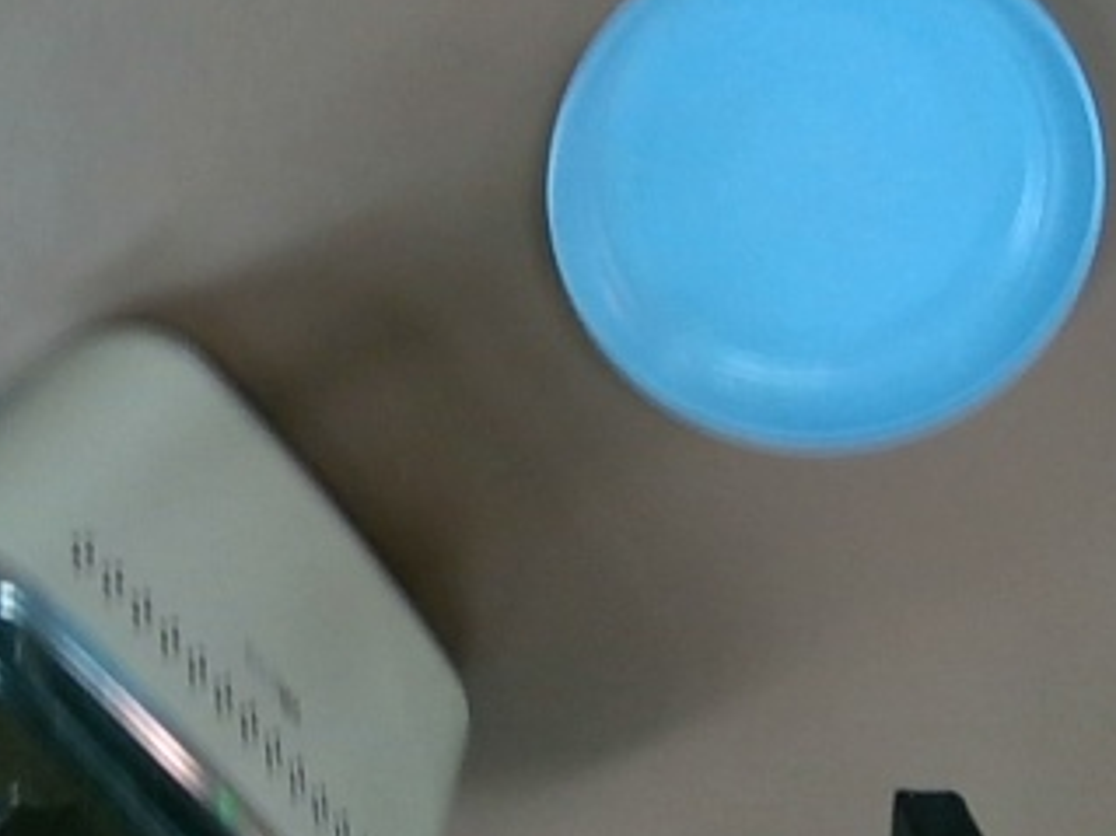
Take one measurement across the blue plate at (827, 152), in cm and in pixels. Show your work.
True size ≈ 19.9 cm
Opposite edges: (551, 181), (1103, 181)
Size in pixels = 1103 - 551 = 552 px
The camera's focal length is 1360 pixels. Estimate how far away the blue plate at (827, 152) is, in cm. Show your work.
Depth = focal length × true size / size in pixels = 1360 × 19.9 / 552 = 49.0 cm
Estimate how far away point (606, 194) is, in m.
0.508
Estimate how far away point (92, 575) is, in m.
0.424
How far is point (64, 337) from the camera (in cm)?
56.6
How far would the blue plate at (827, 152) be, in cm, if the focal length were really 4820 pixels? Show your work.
Depth = focal length × true size / size in pixels = 4820 × 19.9 / 552 = 173.8 cm
